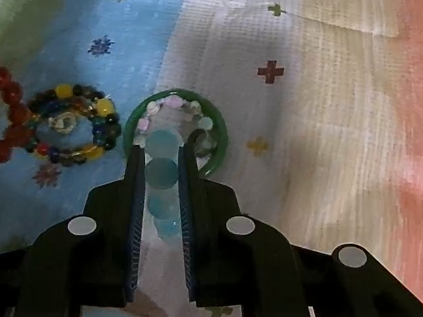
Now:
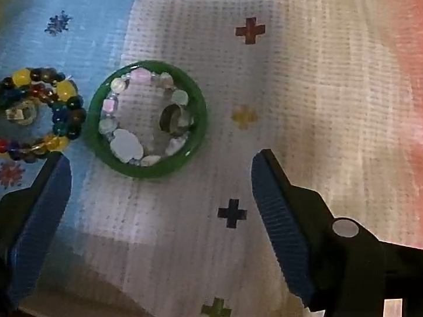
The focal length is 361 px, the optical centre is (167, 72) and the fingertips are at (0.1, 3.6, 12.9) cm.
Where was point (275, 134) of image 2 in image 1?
[283, 163]
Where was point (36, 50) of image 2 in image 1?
[78, 68]
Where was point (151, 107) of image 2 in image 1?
[180, 129]
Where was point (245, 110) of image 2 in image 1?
[259, 141]
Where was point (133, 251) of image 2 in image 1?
[150, 254]
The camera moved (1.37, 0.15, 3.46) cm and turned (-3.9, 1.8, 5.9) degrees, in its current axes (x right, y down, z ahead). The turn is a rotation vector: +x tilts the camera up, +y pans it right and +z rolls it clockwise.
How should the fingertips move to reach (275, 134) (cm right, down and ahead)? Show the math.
Same point in image 1: (283, 163)
Lens distortion: too large to triangulate
Depth by eye ≈ 19.9 cm
Right of the camera ≈ 6.3 cm
Down from the camera ≈ 3.6 cm
From the fingertips = (right, down, depth) − fingertips = (6.3, 3.6, 19.9) − (0.1, 3.6, 12.9) = (6.2, 0.0, 7.0) cm
Between the fingers? no
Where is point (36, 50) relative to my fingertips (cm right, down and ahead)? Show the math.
Same point in image 1: (78, 68)
Lens distortion: too large to triangulate
Depth by eye ≈ 25.4 cm
Right of the camera ≈ -9.6 cm
Down from the camera ≈ -1.6 cm
From the fingertips = (right, down, depth) − fingertips = (-9.6, -1.6, 25.4) − (0.1, 3.6, 12.9) = (-9.7, -5.2, 12.5) cm
Between the fingers? no
